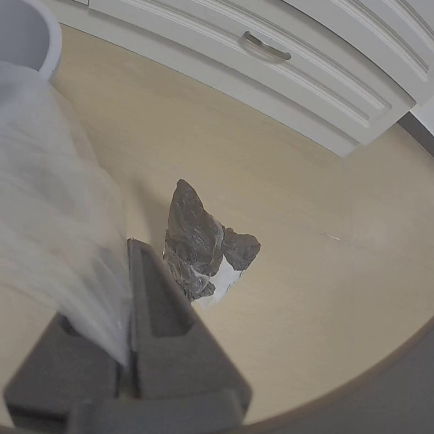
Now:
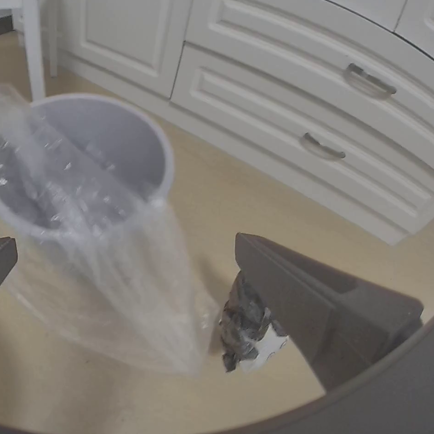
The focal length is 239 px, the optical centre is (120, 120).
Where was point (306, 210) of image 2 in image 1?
[249, 120]
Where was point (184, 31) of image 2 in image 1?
out of view
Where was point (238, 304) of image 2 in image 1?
[180, 232]
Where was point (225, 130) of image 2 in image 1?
[154, 35]
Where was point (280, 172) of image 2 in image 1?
[218, 80]
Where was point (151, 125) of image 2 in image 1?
[36, 5]
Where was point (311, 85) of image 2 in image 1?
out of view
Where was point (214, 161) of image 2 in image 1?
[144, 72]
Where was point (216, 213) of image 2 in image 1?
[149, 127]
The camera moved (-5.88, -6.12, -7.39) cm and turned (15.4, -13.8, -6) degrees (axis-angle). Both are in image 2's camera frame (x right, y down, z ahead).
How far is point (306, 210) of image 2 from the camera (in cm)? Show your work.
Same point in image 1: (249, 120)
Lens distortion: too large to triangulate
Depth ≈ 49.0 cm
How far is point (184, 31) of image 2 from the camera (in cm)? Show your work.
Same point in image 1: out of view, so can't triangulate
Depth ≈ 53.6 cm
